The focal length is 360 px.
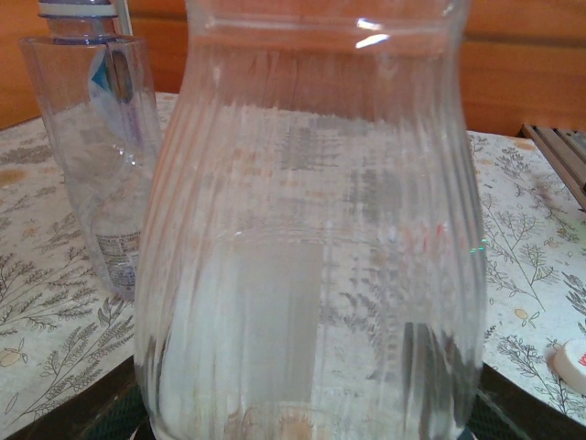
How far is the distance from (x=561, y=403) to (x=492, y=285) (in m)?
0.089

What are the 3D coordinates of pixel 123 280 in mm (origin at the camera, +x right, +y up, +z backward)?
(-106, -38, -220)

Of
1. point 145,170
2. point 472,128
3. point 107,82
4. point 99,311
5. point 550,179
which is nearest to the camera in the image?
point 107,82

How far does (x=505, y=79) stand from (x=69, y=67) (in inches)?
23.33

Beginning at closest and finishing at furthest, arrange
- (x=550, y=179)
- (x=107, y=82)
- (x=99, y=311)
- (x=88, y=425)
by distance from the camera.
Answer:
(x=88, y=425)
(x=107, y=82)
(x=99, y=311)
(x=550, y=179)

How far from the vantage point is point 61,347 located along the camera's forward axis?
0.671ft

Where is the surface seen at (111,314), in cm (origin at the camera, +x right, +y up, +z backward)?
(-11.6, -6.1, -22.6)

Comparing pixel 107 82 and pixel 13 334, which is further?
pixel 13 334

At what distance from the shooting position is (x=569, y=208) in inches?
14.21

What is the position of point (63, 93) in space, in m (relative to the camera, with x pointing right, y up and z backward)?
(-0.107, 0.058, -0.164)

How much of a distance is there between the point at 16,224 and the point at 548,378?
1.326ft

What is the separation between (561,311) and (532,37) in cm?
44.9

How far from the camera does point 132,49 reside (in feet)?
0.556

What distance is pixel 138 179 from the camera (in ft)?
0.645

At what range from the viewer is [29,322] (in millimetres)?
219

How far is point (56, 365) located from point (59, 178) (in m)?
0.246

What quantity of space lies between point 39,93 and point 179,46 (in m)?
0.555

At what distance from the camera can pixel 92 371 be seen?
0.193 meters

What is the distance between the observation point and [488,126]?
58.3 cm

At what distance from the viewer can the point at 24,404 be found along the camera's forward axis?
0.177 m

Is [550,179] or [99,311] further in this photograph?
[550,179]

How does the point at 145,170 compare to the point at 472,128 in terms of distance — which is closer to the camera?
the point at 145,170

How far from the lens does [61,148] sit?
7.10 inches
